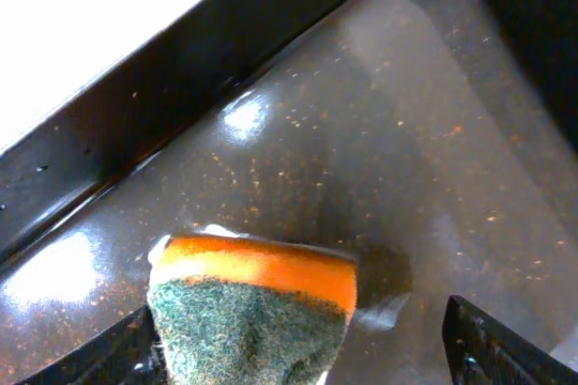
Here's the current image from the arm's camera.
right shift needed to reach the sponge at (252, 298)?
No
